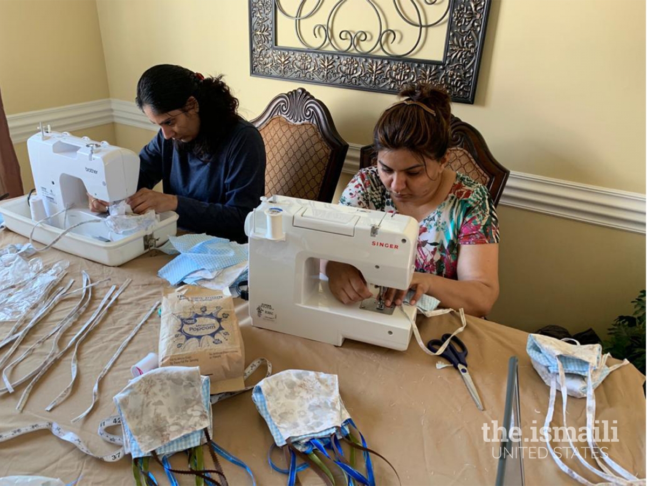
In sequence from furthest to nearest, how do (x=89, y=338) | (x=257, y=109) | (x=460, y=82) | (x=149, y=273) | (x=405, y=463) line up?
(x=257, y=109) > (x=460, y=82) > (x=149, y=273) > (x=89, y=338) > (x=405, y=463)

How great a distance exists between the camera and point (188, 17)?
239cm

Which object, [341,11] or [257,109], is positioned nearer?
[341,11]

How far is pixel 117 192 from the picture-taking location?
1.32 m

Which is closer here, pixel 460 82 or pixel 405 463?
pixel 405 463

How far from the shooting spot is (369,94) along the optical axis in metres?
2.02

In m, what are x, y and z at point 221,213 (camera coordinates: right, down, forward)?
(-0.35, -0.10, 1.59)

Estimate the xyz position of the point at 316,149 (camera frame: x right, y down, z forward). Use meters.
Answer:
(-0.03, -0.40, 2.01)

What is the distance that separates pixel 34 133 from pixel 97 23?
28.8 inches

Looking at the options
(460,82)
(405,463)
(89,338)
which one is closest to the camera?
(405,463)

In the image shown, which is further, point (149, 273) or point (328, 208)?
point (149, 273)

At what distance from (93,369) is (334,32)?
165cm

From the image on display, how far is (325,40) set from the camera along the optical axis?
80.4 inches

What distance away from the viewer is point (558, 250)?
1.86m

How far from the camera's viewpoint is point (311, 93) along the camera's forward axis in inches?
85.2

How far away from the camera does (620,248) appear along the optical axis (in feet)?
5.72

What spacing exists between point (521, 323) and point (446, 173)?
0.98m

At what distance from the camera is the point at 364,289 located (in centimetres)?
105

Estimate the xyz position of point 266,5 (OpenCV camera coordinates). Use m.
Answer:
(-0.26, -1.07, 2.12)

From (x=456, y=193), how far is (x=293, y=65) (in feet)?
3.76

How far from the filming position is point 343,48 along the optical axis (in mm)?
2014

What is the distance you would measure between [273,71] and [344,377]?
66.7 inches

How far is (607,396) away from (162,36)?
8.44ft
